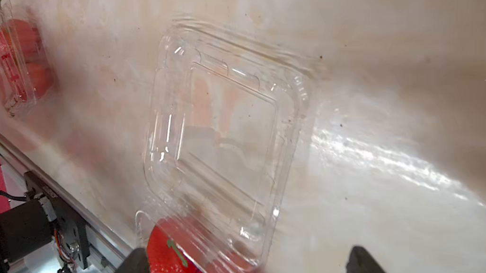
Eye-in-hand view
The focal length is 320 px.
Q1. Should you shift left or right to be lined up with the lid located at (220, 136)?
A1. Left

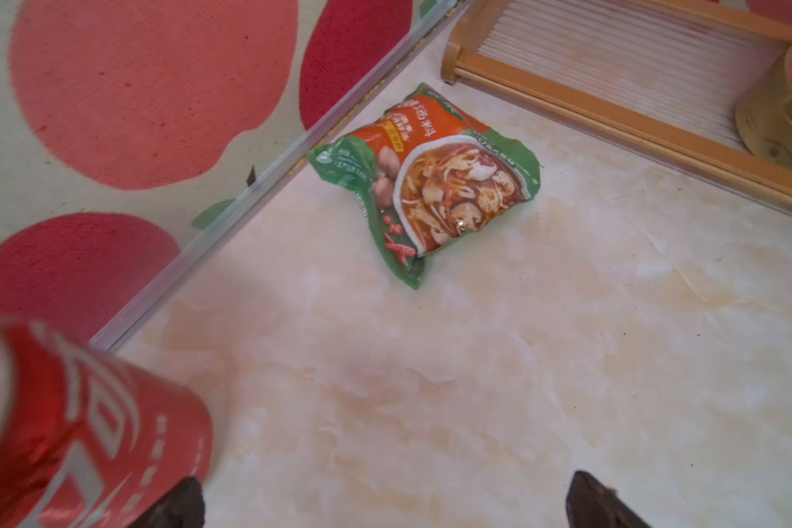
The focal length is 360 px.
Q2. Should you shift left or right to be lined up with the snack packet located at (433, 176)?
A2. Right

